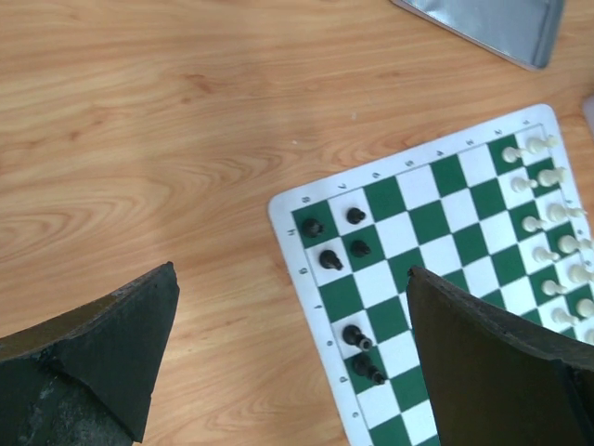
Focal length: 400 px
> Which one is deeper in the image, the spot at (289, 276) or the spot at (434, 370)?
The spot at (289, 276).
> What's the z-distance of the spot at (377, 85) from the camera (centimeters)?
39.2 cm.
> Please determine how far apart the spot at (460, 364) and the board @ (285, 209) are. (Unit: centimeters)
27.5 cm.
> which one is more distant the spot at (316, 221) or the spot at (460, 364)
The spot at (316, 221).
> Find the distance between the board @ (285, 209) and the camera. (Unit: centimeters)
36.8 cm.
